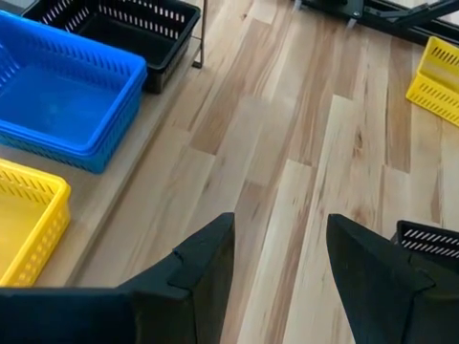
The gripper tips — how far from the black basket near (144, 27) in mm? 411
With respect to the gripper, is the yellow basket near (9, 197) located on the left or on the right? left
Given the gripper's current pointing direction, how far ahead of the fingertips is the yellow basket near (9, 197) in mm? 159
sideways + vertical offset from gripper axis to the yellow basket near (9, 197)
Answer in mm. 238 to the left, then 59 down
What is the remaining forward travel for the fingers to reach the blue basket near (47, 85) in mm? 248
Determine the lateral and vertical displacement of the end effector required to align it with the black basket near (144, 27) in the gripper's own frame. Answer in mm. 165 to the left, then 101 up
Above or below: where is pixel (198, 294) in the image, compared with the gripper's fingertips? below
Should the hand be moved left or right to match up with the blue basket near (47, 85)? left
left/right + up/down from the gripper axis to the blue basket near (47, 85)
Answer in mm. 240 to the left, then 33 up
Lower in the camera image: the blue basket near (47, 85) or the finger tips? the finger tips
